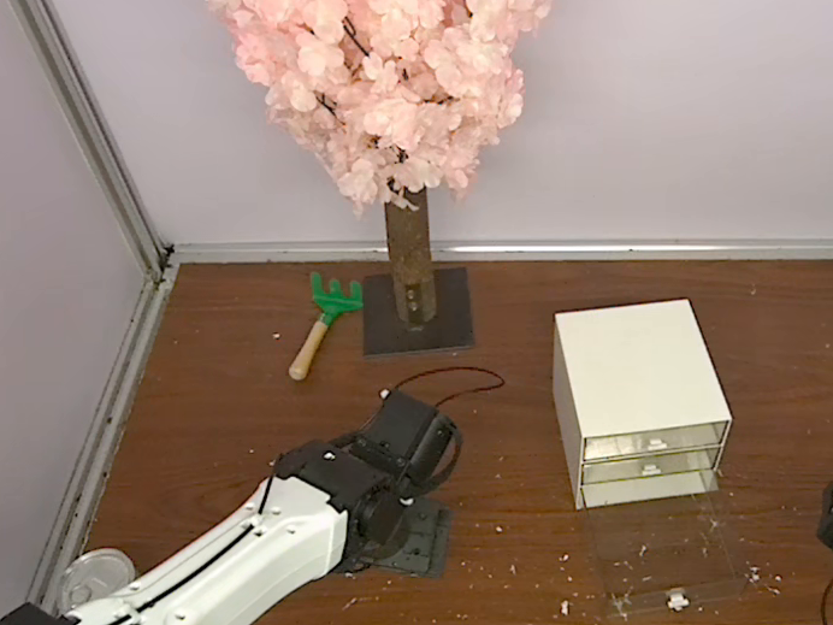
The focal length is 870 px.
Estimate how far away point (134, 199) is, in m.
1.185
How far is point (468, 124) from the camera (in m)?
0.794
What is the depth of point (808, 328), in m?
1.152
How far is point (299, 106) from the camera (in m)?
0.814
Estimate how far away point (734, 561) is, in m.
0.934
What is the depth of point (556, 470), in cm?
100.5
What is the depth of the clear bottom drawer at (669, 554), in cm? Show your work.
Edge pixels: (598, 567), (740, 542)
Physical size ≈ 16.0 cm
Size in the image = √((740 - 598)² + (567 - 542)²) = 144 px
Depth = focal length × physical size / size in the image = 870 × 16.0 / 144 = 96.7 cm
